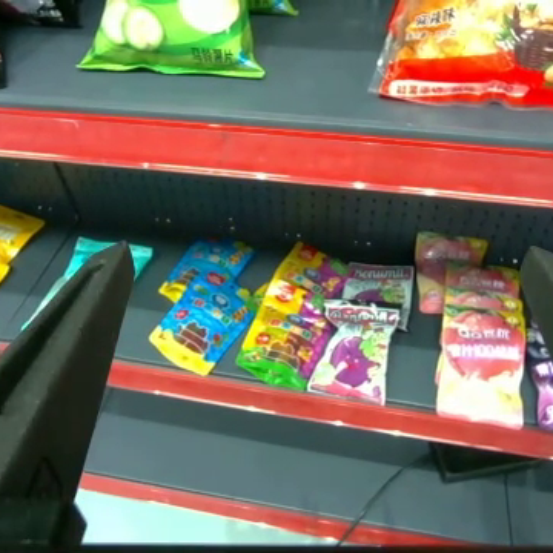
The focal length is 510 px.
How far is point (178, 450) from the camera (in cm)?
104.8
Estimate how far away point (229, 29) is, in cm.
42.9
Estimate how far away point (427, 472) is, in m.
1.013
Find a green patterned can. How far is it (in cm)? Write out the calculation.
Location: (162, 36)
Opposite edges: (94, 39), (251, 39)
Size in the image = 251 - 94 = 157 px
Actual size ≈ 14.0 cm
Depth = focal length · actual size / size in the image = 510 · 14.0 / 157 = 45.5 cm
